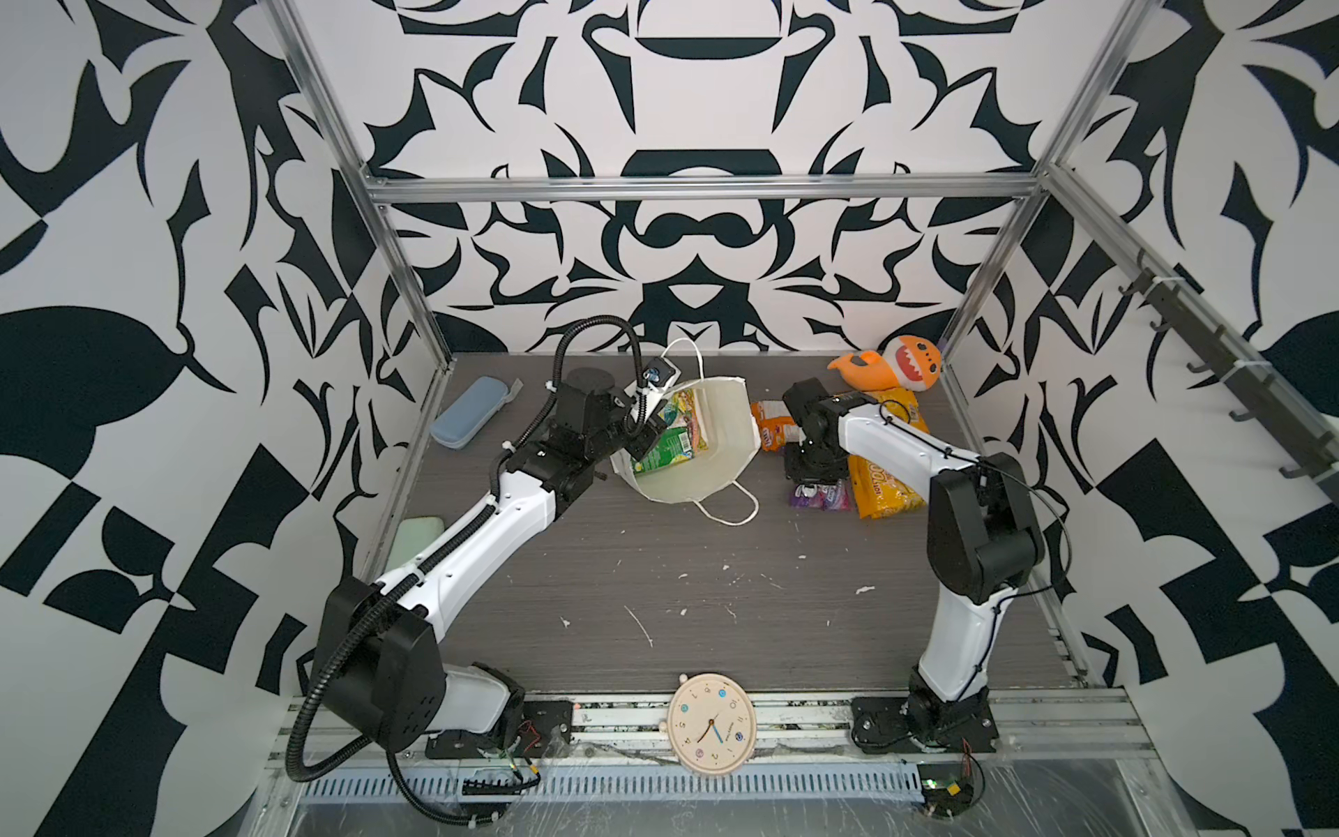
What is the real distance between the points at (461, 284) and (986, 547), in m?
1.05
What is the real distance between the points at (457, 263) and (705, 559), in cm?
77.3
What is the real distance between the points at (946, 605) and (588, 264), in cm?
87.6
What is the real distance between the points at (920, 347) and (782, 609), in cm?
62.8
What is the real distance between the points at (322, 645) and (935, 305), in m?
1.23
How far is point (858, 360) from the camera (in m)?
1.18
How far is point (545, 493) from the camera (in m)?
0.55
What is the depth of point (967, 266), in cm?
111.1
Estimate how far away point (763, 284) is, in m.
1.14
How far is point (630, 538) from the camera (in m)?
0.95
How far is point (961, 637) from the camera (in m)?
0.58
